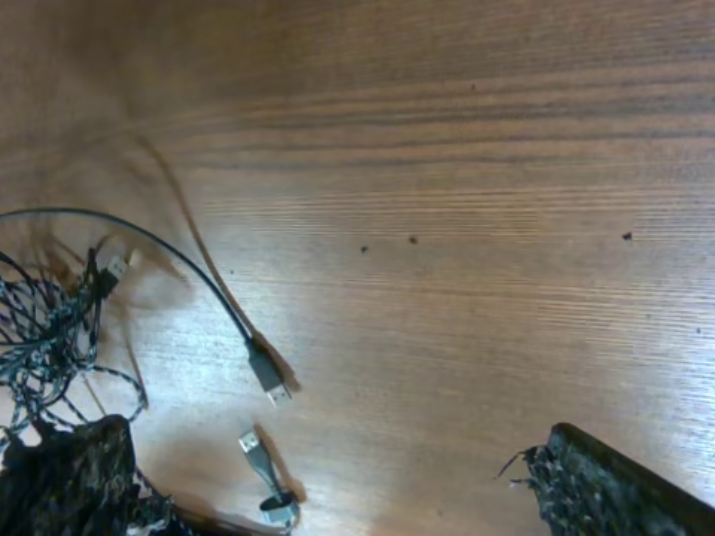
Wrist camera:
Need the closer of the spot at (259,64) and the spot at (589,101) to the camera. Answer in JSON. -> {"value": "spot at (589,101)"}
Could you check if the spot at (388,39) is closer to the camera than 100 mm? Answer in JSON. -> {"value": false}
What's the range from the camera to the spot at (656,122) (mm)? Answer in JSON. -> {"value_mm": 196}
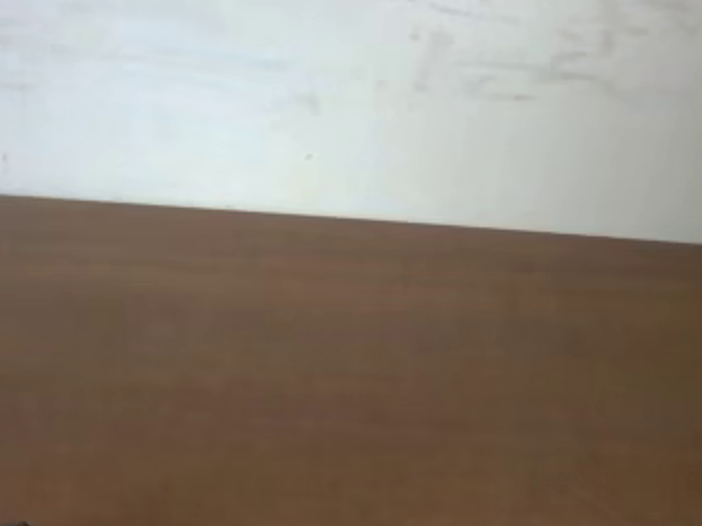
Need the closer of the spot at (645,384) and the spot at (437,480) to the camera. Answer in JSON. -> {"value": "spot at (437,480)"}
Could you check if the spot at (83,480) is closer to the camera than 470 mm? Answer in JSON. -> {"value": true}
What's the range from the camera to the spot at (139,268) (mm)? Answer in JSON. -> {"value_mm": 535}
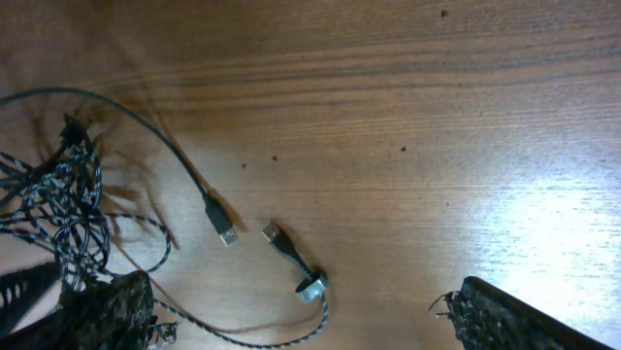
Need the closer of the plug at (274,233) and the spot at (566,25) to the camera. Answer in JSON. -> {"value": "spot at (566,25)"}
Could you check if the spot at (212,243) is closer to the camera than 500 mm? Answer in JSON. -> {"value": true}
What's the range from the camera to the spot at (499,87) (mm)? Answer in JSON. -> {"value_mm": 197}
